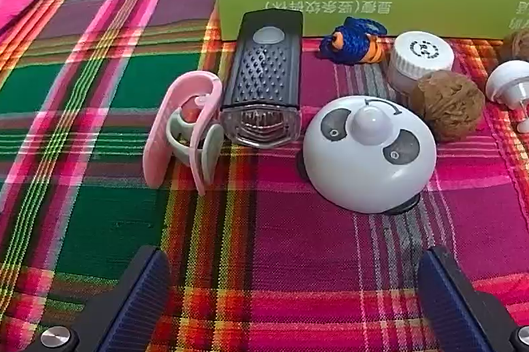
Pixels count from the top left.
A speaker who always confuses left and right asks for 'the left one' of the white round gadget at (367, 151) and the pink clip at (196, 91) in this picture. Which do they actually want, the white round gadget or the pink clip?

The white round gadget

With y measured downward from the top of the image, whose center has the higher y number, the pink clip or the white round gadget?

The white round gadget

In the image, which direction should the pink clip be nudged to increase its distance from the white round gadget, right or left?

Left

